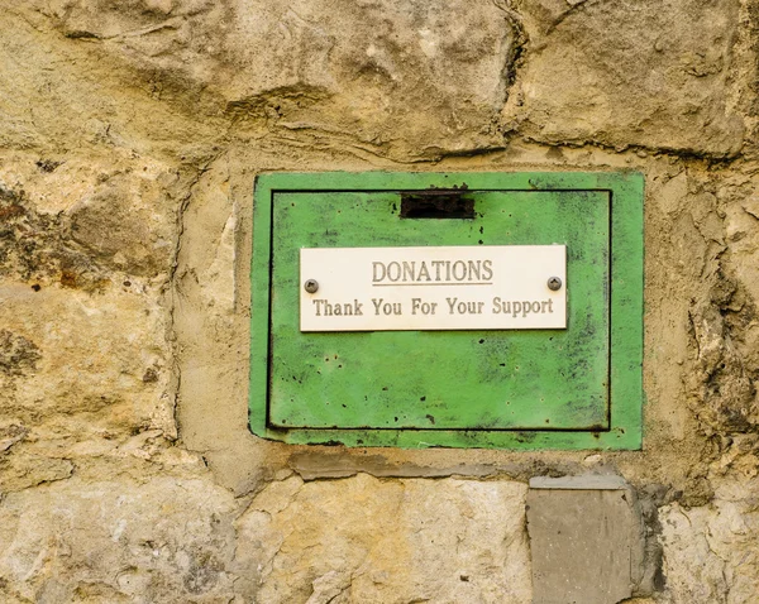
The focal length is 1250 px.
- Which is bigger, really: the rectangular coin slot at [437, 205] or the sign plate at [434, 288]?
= sign plate
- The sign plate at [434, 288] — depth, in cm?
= 70.6
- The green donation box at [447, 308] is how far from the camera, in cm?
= 70.5
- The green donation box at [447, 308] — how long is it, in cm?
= 22.0
